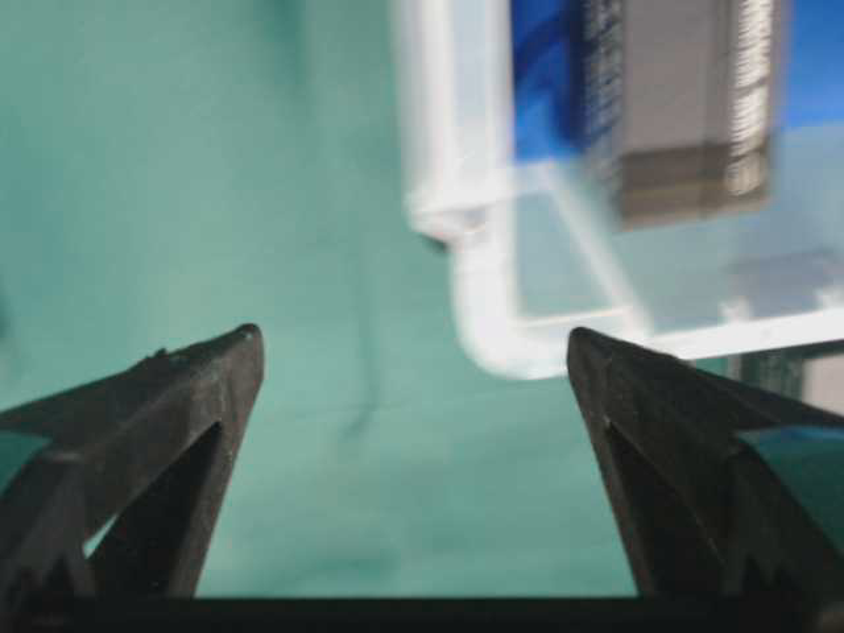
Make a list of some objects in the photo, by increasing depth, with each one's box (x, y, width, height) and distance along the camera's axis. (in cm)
- gray rectangular box: [586, 0, 199, 226], 26.5 cm
- clear plastic container: [397, 0, 447, 378], 30.4 cm
- blue plastic object: [510, 0, 334, 162], 33.5 cm

